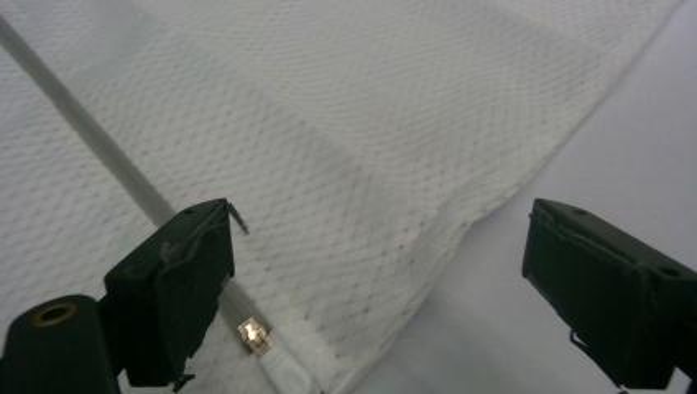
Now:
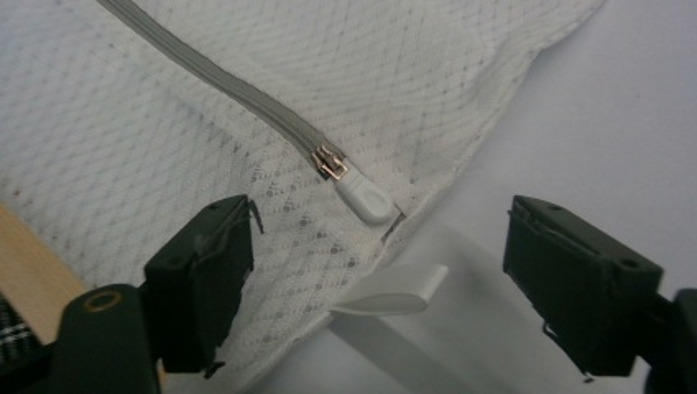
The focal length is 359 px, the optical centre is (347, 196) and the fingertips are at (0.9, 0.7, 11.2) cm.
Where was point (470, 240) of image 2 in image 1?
out of view
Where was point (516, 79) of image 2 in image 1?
[447, 252]
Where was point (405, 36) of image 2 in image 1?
[352, 193]
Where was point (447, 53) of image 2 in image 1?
[392, 210]
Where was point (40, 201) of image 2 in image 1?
out of view
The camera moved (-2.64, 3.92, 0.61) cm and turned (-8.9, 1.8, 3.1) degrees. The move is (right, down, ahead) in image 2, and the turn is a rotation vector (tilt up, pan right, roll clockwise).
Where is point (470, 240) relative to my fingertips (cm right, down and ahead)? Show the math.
Match in image 1: out of view, so can't triangulate
Depth by eye: about 12.8 cm
Right of the camera = (x - centre x) * depth / focal length = (470 - 347) * 12.8 / 359 = 4.4 cm
Down from the camera = (y - centre y) * depth / focal length = (240 - 196) * 12.8 / 359 = 1.6 cm
Offset = (right, down, depth) - fingertips = (4.4, 1.6, 12.8) - (0.9, 0.7, 11.2) = (3.5, 0.9, 1.6) cm
Between the fingers? maybe
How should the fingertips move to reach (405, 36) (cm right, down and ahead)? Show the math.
Match in image 1: (352, 193)
Lens distortion: small
Corrected for the turn = (352, 193) rotated by (8.9, -1.8, -3.1) degrees = (339, 137)
Shift in y = 137 - 36 = 101 px
Pixels from centre = 137 - 196 = -59 px
Depth = (focal length * move down - pixels from centre * move ahead) / shift = (359 * 3.92 - (-59) * 0.61) / 101 = (1407.28 - (-35.99)) / 101 = 1443.27 / 101 = 14.3 cm
Right of the camera = (x - centre x) * depth / focal length = (405 - 347) * 14.3 / 359 = 2.3 cm
Down from the camera = (y - centre y) * depth / focal length = (36 - 196) * 14.3 / 359 = -6.4 cm
Offset = (right, down, depth) - fingertips = (2.3, -6.4, 14.3) - (0.9, 0.7, 11.2) = (1.4, -7.1, 3.1) cm
Between the fingers? no
